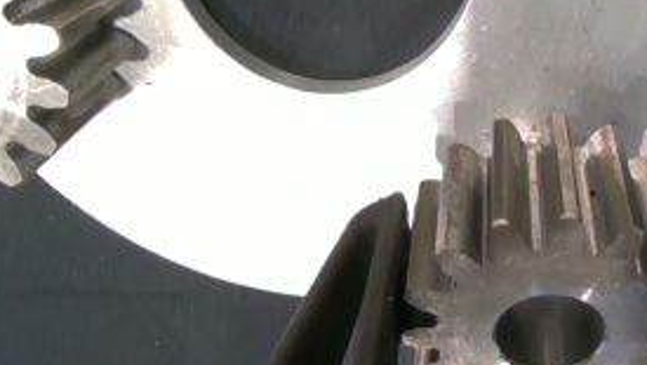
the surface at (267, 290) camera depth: 17 cm
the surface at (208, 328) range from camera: 17 cm
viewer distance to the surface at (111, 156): 15 cm
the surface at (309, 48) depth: 14 cm
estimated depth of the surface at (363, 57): 14 cm
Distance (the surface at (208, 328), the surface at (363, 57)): 7 cm
